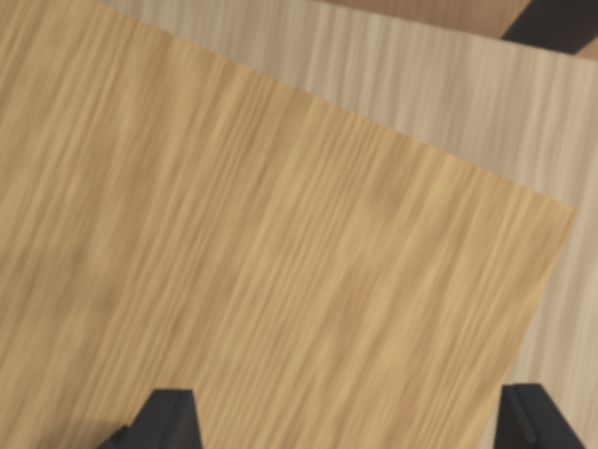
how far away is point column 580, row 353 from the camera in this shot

Close to 217 millimetres.

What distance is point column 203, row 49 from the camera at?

It's about 233 millimetres away.

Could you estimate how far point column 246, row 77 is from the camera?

Looks like 232 millimetres.

